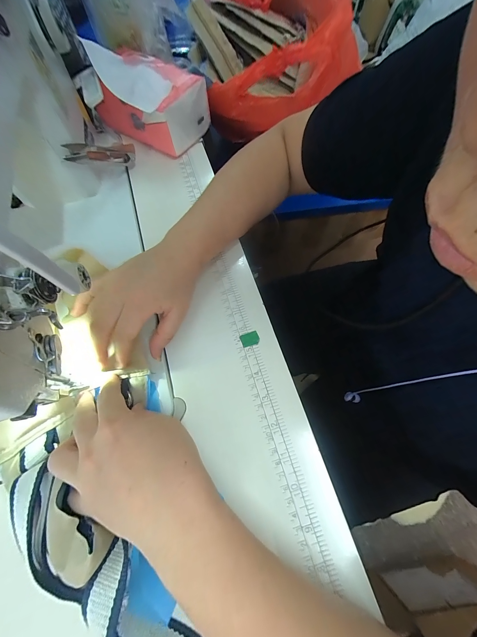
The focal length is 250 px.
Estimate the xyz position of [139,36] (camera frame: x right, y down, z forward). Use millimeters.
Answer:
(-129, -368, 322)

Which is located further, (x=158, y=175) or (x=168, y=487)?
(x=158, y=175)

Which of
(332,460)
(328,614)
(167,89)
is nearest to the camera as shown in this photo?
(328,614)

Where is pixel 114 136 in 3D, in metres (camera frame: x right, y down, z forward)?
(-0.202, -0.296, 0.401)

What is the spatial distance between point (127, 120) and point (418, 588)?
1192 mm

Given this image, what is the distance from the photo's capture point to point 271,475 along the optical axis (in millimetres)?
217

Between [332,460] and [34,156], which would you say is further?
[332,460]

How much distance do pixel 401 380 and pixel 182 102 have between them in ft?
1.376

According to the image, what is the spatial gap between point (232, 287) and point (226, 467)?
0.596ft

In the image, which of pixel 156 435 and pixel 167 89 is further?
pixel 167 89

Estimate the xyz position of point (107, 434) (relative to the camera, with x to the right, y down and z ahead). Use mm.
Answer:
(-88, 77, 165)

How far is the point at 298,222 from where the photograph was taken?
1.881 feet

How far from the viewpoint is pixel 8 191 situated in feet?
1.022

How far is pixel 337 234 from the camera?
24.68 inches

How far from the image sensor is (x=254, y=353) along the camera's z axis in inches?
10.19

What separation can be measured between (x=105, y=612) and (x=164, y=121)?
1.522 feet

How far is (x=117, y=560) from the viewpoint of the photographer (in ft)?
0.549

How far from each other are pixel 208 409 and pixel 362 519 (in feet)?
1.102

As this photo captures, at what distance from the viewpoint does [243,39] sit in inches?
17.97

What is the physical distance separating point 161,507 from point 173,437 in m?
0.040

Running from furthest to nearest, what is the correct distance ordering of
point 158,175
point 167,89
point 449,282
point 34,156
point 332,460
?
point 332,460, point 158,175, point 167,89, point 34,156, point 449,282

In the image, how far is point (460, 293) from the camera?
199 mm

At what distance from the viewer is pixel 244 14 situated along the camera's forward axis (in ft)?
1.446
